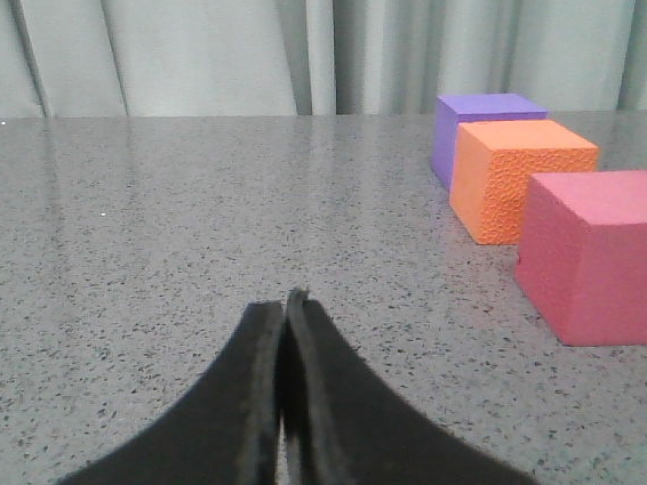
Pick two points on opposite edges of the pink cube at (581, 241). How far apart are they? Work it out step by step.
Actual span ≈ 8.1 cm
Edges: (581, 172), (581, 345)
Span in pixels = 345 − 172 = 173 px
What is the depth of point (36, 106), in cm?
65.3
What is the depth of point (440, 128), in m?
0.436
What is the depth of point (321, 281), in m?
0.302
